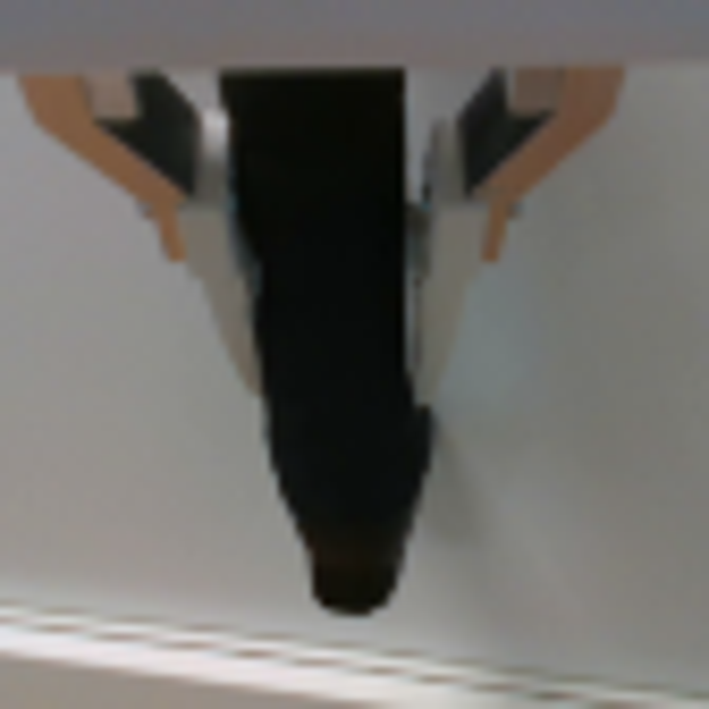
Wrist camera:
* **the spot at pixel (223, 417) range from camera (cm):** 25.9
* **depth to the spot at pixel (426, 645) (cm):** 29.2
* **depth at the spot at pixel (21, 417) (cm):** 27.3
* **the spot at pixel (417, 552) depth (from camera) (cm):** 27.2
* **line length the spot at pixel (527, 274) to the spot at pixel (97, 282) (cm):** 11.6
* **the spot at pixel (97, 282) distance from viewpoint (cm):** 24.3
